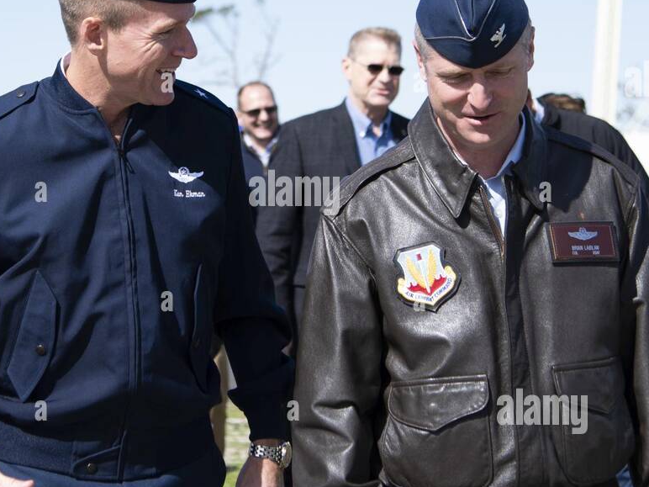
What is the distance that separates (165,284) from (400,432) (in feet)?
1.94

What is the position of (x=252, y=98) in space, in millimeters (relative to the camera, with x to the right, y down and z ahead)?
(-473, -952, 9156)

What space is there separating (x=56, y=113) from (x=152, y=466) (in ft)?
2.57

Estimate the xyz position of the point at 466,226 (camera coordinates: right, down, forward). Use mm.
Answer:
(292, -34, 2858)

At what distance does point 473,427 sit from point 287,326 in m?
0.70

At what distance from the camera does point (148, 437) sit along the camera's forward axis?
295cm

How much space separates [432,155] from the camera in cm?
291

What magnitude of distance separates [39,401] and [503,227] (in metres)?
1.02

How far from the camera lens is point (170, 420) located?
9.73ft

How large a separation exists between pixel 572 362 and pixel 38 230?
3.68ft

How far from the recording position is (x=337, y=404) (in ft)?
9.39

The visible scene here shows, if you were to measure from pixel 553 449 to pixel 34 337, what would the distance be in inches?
42.3

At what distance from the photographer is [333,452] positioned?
2.85 m

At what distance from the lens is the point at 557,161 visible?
2.95m

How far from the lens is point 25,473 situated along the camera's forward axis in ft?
9.55

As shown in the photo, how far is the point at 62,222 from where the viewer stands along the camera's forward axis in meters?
2.88

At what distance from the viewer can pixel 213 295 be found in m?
3.18

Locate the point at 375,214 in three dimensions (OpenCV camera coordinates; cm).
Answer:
(11, -6, 291)
